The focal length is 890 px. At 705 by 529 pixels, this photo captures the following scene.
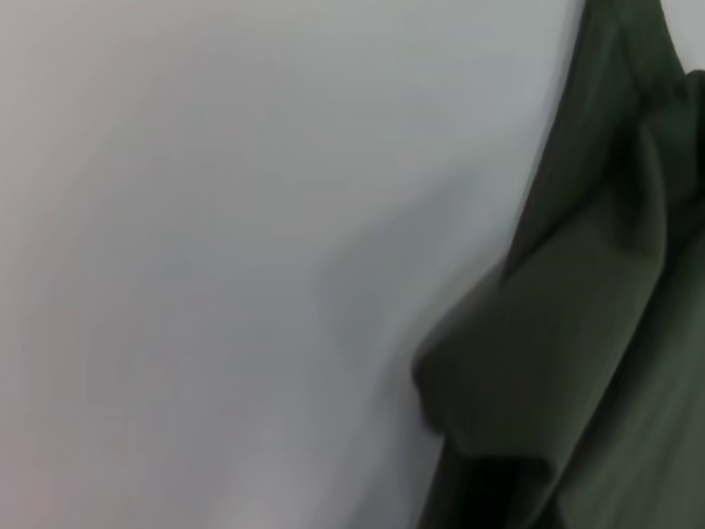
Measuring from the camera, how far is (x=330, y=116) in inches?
6.37

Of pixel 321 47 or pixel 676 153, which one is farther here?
pixel 676 153

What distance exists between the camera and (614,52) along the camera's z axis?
0.775 ft

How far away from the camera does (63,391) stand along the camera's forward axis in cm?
12.4

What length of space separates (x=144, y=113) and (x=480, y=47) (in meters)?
0.09

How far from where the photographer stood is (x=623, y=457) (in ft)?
0.65

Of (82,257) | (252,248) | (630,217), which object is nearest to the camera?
(82,257)

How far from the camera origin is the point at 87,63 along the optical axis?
0.413ft

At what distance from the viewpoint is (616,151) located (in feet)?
0.79

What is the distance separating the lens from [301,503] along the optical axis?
0.16m

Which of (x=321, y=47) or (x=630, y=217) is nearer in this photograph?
(x=321, y=47)

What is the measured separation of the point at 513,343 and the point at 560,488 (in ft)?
0.11

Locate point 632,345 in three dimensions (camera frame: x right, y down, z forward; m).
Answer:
(0.063, 0.018, 0.200)

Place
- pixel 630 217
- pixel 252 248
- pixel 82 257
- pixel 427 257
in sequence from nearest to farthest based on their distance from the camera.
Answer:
pixel 82 257
pixel 252 248
pixel 427 257
pixel 630 217

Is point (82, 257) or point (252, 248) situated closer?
point (82, 257)

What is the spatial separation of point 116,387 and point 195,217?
0.094 feet

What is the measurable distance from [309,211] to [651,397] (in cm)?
9.4

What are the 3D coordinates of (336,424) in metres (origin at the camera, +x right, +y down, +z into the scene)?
(-0.003, 0.030, 0.165)

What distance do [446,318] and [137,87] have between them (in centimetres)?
8.7

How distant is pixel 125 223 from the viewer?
13.1 cm

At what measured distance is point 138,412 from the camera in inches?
5.24

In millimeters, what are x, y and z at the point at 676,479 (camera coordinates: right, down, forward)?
(88, 59, 241)

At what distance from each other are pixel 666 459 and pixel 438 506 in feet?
0.26
